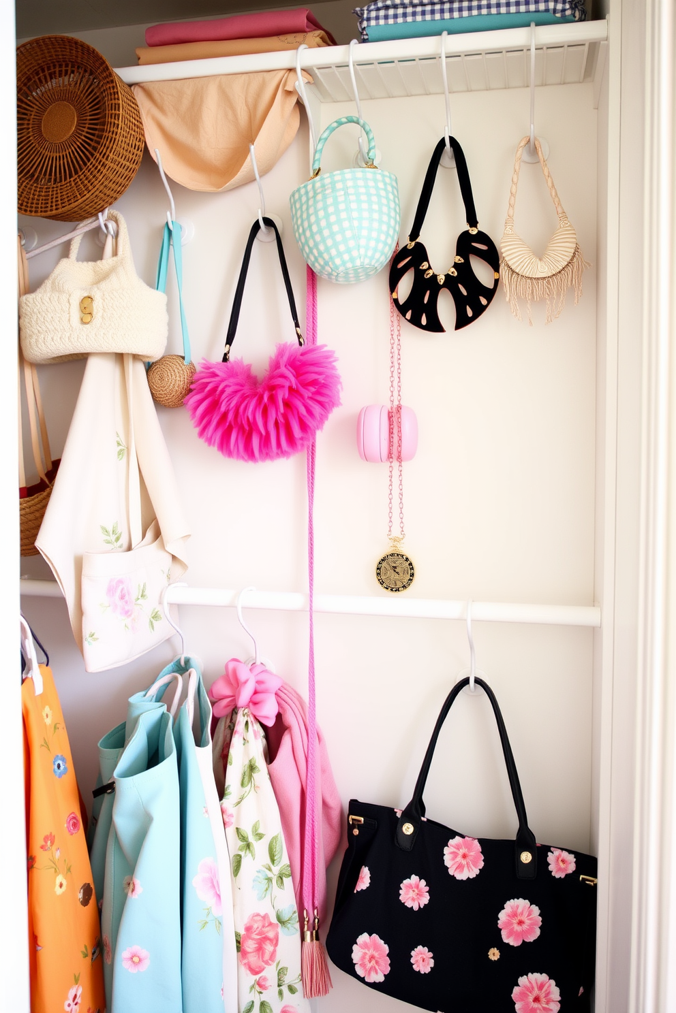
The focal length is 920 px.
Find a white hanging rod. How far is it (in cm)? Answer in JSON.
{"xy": [373, 606], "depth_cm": 133.8}
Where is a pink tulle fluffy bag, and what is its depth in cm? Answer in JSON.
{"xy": [266, 398], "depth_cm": 134.9}
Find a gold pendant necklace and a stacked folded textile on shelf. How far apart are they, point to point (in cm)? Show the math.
Gold pendant necklace: at (394, 557), depth ~ 145.3 cm
Stacked folded textile on shelf: at (233, 35), depth ~ 141.2 cm
Gap across the image ~ 84.4 cm
Depth gap = 145.3 - 141.2 = 4.1 cm
Total distance = sqrt(gap across the image**2 + depth gap**2) = sqrt(84.4**2 + 4.1**2) = 84.5 cm
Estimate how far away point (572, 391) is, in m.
1.388
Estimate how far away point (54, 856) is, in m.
1.236
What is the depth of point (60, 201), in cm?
138.3
